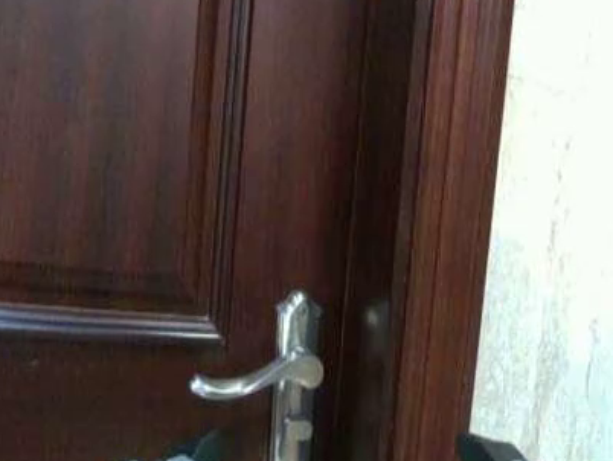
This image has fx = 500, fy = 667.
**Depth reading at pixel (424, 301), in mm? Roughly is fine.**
399

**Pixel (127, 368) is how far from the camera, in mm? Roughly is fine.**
437

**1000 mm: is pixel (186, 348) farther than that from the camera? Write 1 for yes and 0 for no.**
0

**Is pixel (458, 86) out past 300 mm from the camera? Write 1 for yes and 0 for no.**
1

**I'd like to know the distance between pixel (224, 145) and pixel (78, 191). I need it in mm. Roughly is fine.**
127

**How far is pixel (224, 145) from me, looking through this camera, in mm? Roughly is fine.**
459

